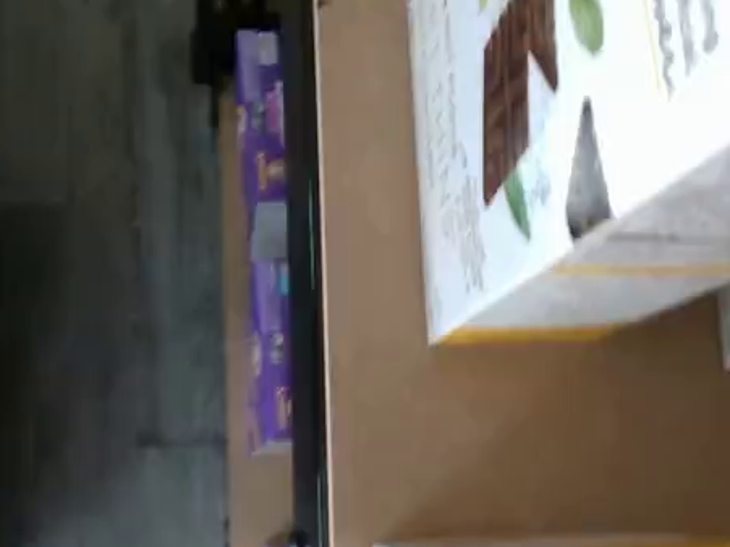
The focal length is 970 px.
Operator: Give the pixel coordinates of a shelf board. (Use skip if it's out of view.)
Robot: (392, 423)
